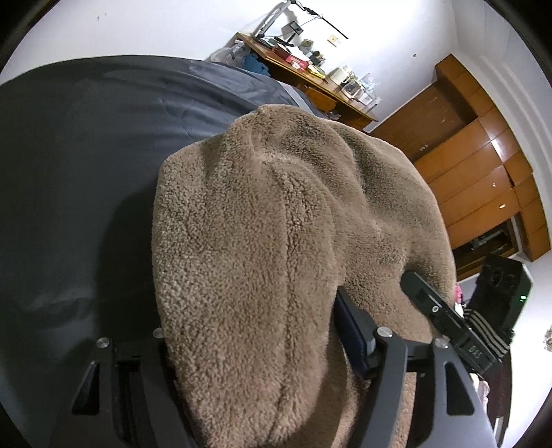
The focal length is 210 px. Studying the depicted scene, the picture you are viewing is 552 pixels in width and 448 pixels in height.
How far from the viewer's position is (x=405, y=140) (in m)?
2.642

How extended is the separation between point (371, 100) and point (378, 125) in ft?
3.798

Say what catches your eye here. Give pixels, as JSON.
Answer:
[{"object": "dark bed cover", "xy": [86, 172]}, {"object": "wooden wardrobe", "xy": [483, 172]}, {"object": "brown fleece garment", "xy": [276, 241]}]

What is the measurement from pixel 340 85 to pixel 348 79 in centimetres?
11.6

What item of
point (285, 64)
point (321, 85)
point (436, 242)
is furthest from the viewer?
point (321, 85)

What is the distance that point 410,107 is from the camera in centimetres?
242.2

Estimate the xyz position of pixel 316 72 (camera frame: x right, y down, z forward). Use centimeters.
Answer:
(34.4, -123.9, 126.2)

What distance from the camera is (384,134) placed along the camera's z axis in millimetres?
2934

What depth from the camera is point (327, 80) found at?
148.2cm

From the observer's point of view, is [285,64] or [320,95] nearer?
[285,64]

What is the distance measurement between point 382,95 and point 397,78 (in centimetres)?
39.2

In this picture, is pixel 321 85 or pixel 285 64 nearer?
pixel 285 64

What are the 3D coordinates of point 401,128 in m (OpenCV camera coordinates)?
(2.115, -1.671, 2.643)

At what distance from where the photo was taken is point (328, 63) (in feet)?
4.989

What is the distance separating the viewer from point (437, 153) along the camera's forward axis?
6.417 feet

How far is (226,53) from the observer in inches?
40.55

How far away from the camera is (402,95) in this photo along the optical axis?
7.442ft

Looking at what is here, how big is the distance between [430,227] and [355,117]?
7.360 ft
